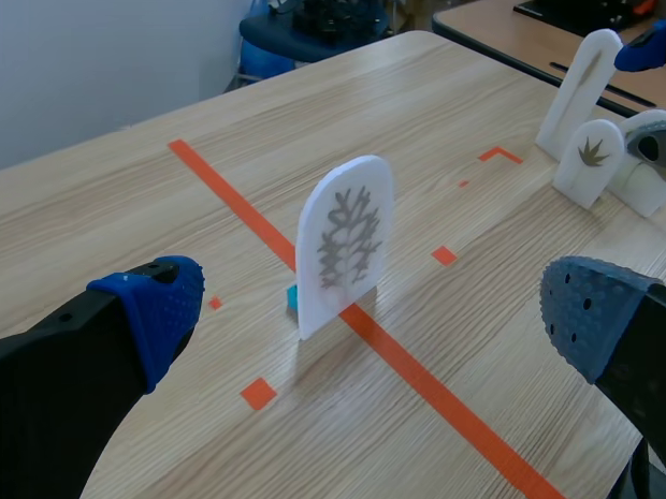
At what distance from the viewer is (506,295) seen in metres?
0.38

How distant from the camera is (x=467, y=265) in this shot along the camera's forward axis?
0.40 m

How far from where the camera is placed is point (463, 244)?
1.386 ft

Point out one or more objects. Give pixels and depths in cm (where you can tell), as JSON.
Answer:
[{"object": "small blue holder", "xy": [291, 298]}, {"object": "card", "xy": [344, 246], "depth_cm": 30.0}]

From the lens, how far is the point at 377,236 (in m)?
0.33

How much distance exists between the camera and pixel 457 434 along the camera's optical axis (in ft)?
0.97

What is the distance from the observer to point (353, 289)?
35.1 cm

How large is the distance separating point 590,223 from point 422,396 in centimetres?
29.1

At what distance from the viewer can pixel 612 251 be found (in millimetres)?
427

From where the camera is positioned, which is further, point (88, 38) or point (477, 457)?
point (88, 38)

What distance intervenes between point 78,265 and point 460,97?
53.9 centimetres

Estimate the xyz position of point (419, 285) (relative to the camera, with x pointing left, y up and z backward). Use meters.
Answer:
(-0.079, -0.033, -0.384)

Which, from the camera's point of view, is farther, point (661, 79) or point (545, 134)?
point (661, 79)

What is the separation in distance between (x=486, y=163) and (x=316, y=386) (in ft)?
1.16

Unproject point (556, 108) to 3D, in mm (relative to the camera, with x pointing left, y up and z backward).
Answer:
(-273, 171, -508)

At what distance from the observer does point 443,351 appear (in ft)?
1.11

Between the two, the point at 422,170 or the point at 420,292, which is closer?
the point at 420,292

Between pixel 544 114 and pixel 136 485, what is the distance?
2.132ft
